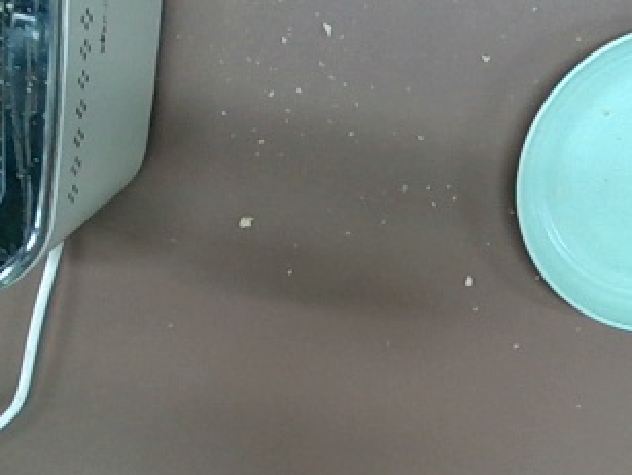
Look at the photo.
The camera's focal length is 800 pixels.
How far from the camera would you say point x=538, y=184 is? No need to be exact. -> 0.49 meters
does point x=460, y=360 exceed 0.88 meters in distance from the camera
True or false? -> false
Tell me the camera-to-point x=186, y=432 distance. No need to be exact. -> 0.57 meters
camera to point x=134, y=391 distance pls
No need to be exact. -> 0.57 meters
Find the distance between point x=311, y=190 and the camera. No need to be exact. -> 0.51 meters
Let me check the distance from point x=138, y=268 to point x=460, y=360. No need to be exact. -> 0.22 meters
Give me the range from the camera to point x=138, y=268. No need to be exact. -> 0.54 meters
